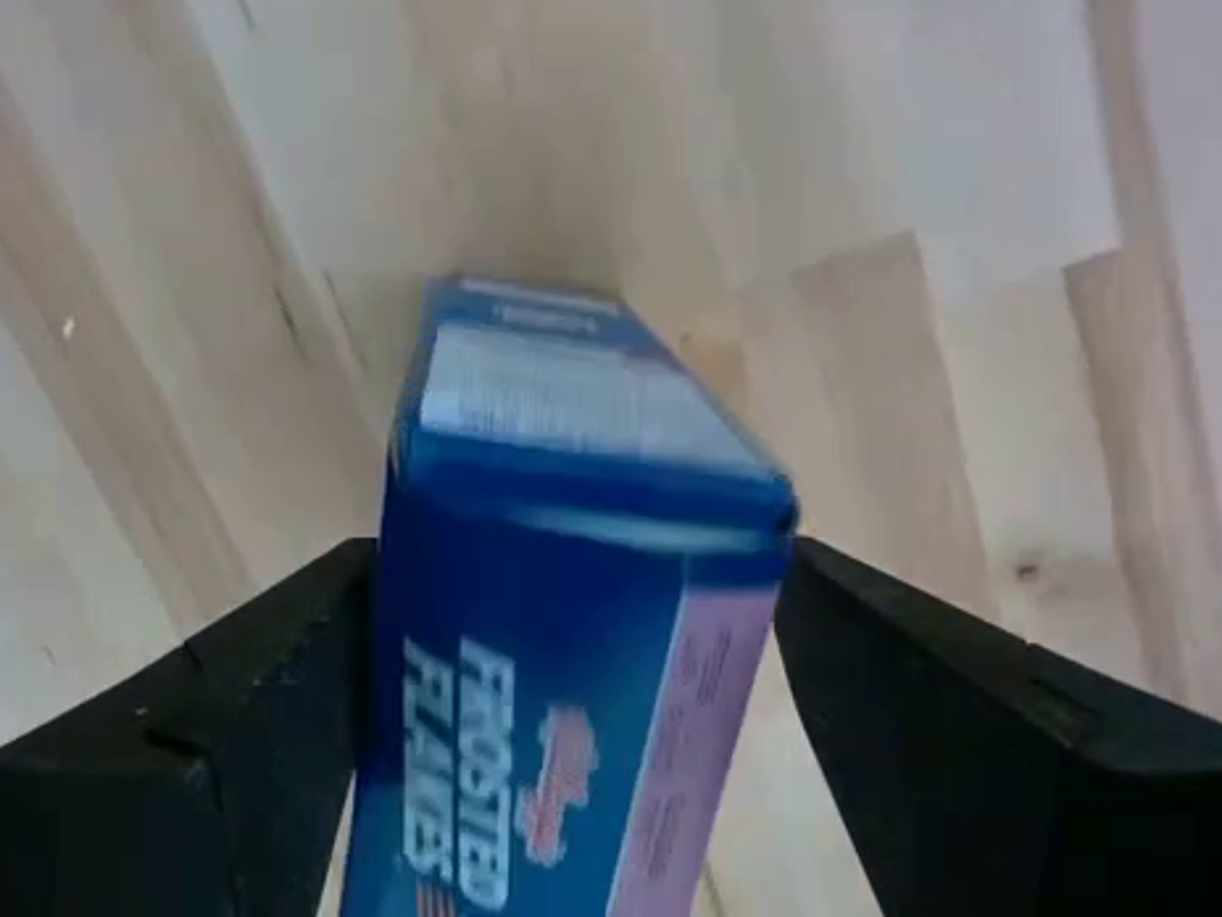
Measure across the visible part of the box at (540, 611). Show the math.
Actual span ≈ 3.9 cm
Endpoints: (376, 592), (761, 638)
Span in the image = sqrt((761 - 376)^2 + (638 - 592)^2) = 388 px
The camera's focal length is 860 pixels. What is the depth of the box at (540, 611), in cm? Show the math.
Distance = focal length * actual span / span in the image = 860 * 3.9 / 388 = 8.6 cm
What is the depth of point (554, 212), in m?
0.19
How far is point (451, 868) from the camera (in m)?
0.09
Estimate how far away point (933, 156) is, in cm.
18.9
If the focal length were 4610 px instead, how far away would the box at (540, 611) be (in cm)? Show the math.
Distance = focal length * actual span / span in the image = 4610 * 3.9 / 388 = 46.3 cm
